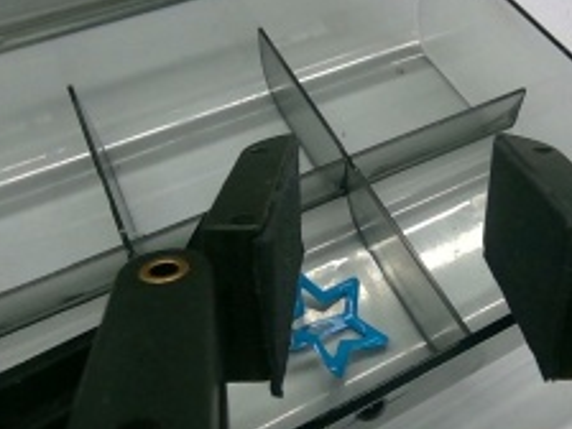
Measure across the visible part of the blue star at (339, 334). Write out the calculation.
True size ≈ 2.5 cm
Edges: (336, 373), (344, 282)
Apparent size = √((344 - 336)² + (373 - 282)²) = 91 px
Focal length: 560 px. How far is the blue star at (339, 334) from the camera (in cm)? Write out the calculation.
Distance from the camera = focal length × true size / apparent size = 560 × 2.5 / 91 = 15.4 cm
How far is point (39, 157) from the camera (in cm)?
17.2
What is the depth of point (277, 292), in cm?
8.2
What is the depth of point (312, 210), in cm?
16.1
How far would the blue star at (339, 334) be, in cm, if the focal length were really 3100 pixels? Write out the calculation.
Distance from the camera = focal length × true size / apparent size = 3100 × 2.5 / 91 = 85.2 cm
